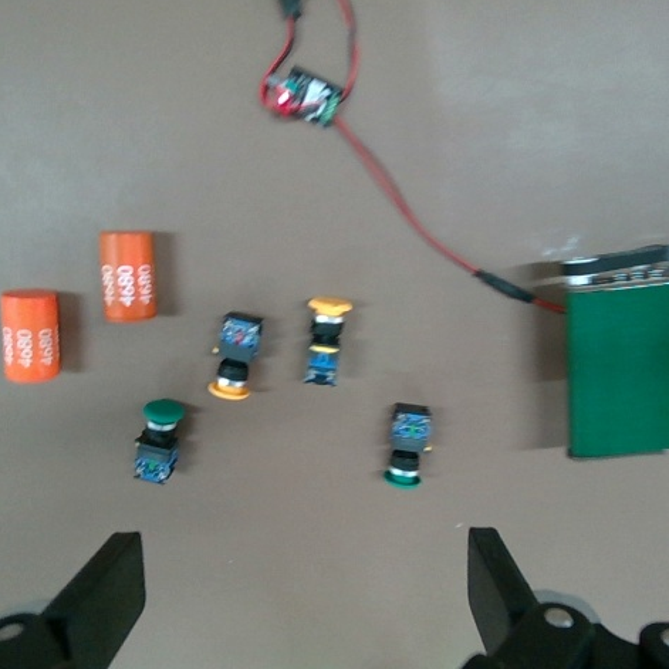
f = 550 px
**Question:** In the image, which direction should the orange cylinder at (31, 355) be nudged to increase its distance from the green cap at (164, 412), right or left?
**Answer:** Left

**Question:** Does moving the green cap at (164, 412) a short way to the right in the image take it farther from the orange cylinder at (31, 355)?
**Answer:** Yes

